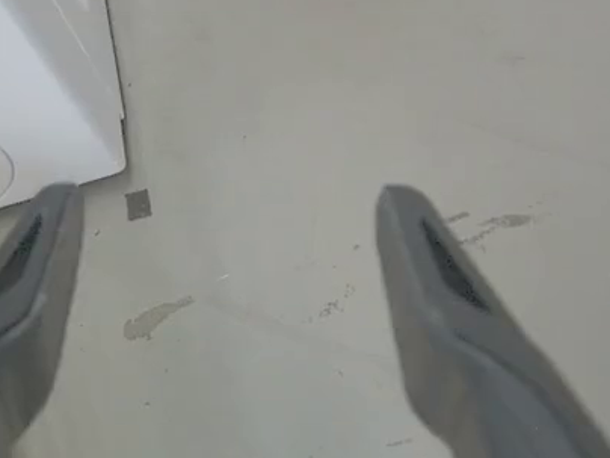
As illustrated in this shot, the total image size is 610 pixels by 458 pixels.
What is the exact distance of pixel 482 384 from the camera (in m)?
0.08

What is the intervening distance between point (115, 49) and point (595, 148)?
1.116ft

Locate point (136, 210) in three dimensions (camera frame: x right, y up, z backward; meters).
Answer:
(-0.114, 0.012, -0.487)

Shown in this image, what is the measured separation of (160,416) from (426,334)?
369mm

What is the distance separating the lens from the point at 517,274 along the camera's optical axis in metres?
0.45

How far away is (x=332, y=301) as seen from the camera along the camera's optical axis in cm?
45.0

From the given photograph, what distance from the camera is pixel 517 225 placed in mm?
458

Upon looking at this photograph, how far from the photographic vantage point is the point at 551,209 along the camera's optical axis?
459mm

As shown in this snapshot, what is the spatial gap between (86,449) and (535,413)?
396 millimetres

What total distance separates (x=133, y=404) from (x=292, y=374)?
0.10 metres

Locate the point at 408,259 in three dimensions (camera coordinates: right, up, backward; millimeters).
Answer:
(13, -4, -98)

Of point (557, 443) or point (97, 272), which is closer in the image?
point (557, 443)

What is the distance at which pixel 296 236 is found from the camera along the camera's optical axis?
1.538 feet

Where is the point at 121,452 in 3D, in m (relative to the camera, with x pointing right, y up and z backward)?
(-0.107, -0.128, -0.427)

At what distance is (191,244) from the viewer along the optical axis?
0.47 metres

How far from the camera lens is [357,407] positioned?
425 mm

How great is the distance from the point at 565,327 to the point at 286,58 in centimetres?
25.0

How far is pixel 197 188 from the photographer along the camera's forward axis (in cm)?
48.9

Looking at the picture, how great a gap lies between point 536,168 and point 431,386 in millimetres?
401
